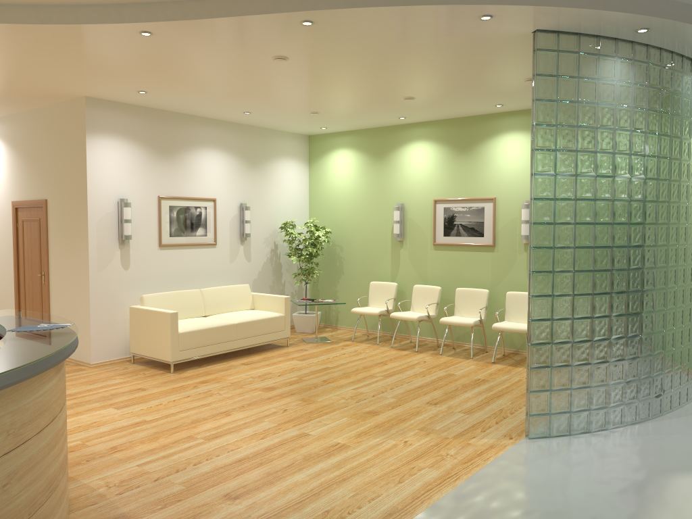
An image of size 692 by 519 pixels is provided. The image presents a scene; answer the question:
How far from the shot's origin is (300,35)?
4.95 metres

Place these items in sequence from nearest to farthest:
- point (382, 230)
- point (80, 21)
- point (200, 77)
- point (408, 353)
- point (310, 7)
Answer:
point (310, 7)
point (80, 21)
point (200, 77)
point (408, 353)
point (382, 230)

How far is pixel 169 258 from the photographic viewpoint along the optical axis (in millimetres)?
8358

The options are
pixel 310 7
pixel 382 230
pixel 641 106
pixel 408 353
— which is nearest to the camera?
pixel 310 7

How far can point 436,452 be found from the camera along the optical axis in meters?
4.72

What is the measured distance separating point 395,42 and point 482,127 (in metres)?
3.68

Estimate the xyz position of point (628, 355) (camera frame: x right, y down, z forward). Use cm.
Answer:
(249, 84, 529)

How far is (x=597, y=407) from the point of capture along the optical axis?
5176 millimetres

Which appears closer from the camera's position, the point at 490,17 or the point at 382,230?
the point at 490,17

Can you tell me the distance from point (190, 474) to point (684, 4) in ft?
16.8

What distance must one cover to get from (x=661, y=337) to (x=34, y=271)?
25.6 feet

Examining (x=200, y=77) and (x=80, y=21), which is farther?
(x=200, y=77)

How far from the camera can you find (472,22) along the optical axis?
15.2 ft

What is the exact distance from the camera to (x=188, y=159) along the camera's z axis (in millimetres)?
8532

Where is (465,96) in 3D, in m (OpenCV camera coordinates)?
(1.46, -1.99, 7.29)

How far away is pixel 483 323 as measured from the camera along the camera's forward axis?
863 centimetres

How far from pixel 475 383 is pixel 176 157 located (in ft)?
16.5

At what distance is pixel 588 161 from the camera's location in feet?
16.4

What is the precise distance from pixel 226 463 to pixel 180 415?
1309mm

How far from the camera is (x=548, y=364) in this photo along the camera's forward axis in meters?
5.00

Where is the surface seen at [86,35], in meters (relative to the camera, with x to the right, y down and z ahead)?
(-2.15, -1.85, 4.96)

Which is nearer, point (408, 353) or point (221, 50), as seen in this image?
point (221, 50)

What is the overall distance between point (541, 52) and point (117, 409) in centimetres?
500
